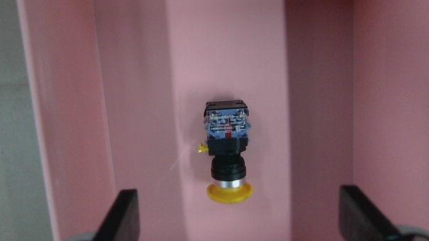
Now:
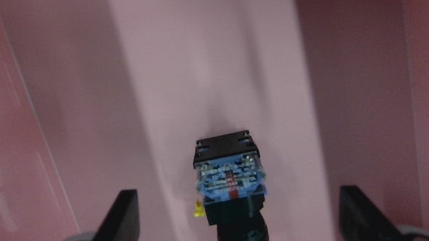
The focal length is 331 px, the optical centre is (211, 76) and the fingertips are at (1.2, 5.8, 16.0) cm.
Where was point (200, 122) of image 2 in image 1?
[210, 89]
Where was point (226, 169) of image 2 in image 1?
[226, 117]
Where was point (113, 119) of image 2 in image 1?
[152, 79]
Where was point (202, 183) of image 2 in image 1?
[209, 125]
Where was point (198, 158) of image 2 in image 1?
[209, 108]
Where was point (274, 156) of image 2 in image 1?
[257, 121]
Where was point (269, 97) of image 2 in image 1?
[259, 79]
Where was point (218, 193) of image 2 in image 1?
[218, 133]
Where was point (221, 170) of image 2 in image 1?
[223, 118]
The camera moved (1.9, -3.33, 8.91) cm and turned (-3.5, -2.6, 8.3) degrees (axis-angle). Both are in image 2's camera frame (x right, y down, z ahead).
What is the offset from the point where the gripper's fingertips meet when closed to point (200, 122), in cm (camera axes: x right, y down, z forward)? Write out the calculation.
In image 1: (210, 89)
Lens distortion: small
Without the rotation = (210, 89) rotated by (3.5, 2.6, -8.3) degrees = (225, 68)
Disparity in y = 68 - 122 = -54 px
Pixels from centre = 68 - 76 = -8 px
Depth = (focal length * move down - pixels from centre * move ahead) / disparity = (331 * (-3.33) - (-8) * 8.91) / (-54) = (-1102.23 - (-71.28)) / (-54) = -1030.95 / (-54) = 19.1 cm
Right of the camera = (x - centre x) * depth / focal length = (200 - 211) * 19.1 / 331 = -0.6 cm
Down from the camera = (y - centre y) * depth / focal length = (122 - 76) * 19.1 / 331 = 2.7 cm
From the fingertips = (right, down, depth) - fingertips = (-0.6, 2.7, 19.1) - (1.2, 5.8, 16.0) = (-1.8, -3.1, 3.1) cm
If I closed now, would that point be between the fingertips? no
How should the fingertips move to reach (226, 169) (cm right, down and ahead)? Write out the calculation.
In image 1: (226, 117)
Lens distortion: small
Without the rotation = (226, 117) rotated by (3.5, 2.6, -8.3) degrees = (245, 93)
Disparity in y = 93 - 169 = -76 px
Pixels from centre = 93 - 76 = 17 px
Depth = (focal length * move down - pixels from centre * move ahead) / disparity = (331 * (-3.33) - 17 * 8.91) / (-76) = (-1102.23 - 151.47) / (-76) = -1253.7 / (-76) = 16.5 cm
Right of the camera = (x - centre x) * depth / focal length = (226 - 211) * 16.5 / 331 = 0.7 cm
Down from the camera = (y - centre y) * depth / focal length = (169 - 76) * 16.5 / 331 = 4.6 cm
From the fingertips = (right, down, depth) - fingertips = (0.7, 4.6, 16.5) - (1.2, 5.8, 16.0) = (-0.5, -1.2, 0.5) cm
If I closed now, would that point be between the fingertips? maybe
